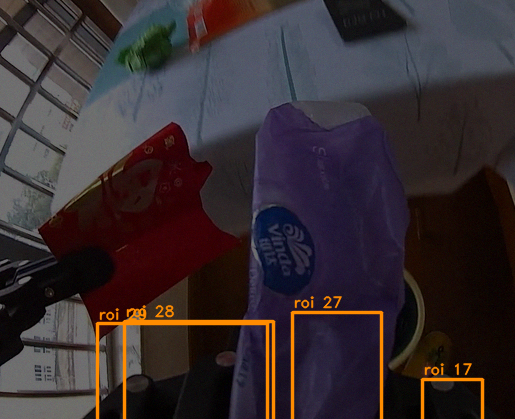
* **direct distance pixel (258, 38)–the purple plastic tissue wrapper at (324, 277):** 273 mm
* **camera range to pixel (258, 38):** 268 mm
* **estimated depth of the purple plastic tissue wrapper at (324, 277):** 78 mm
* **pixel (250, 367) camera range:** 63 mm
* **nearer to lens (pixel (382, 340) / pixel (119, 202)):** Pixel (382, 340)
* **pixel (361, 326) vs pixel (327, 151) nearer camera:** Pixel (361, 326)
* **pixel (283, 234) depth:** 80 mm
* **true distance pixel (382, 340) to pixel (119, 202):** 125 mm
